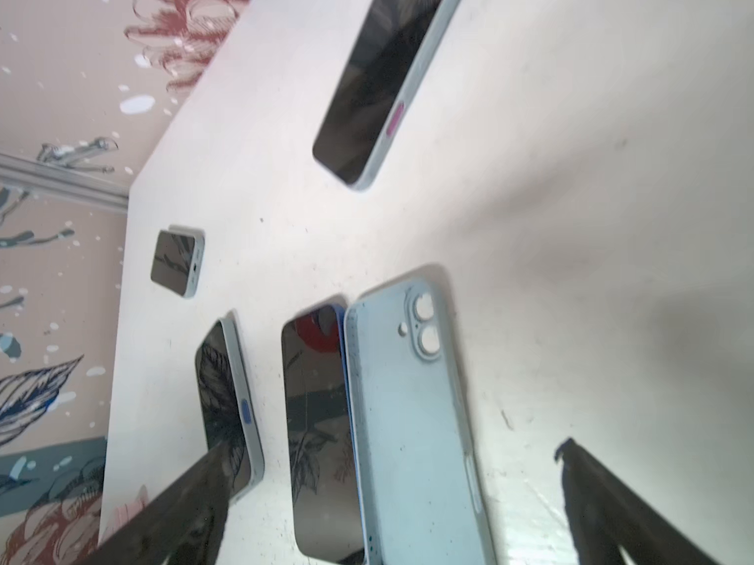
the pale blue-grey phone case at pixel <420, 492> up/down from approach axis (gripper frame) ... 9 cm down
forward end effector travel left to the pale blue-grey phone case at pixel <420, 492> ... 5 cm
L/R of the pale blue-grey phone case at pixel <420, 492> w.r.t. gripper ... right
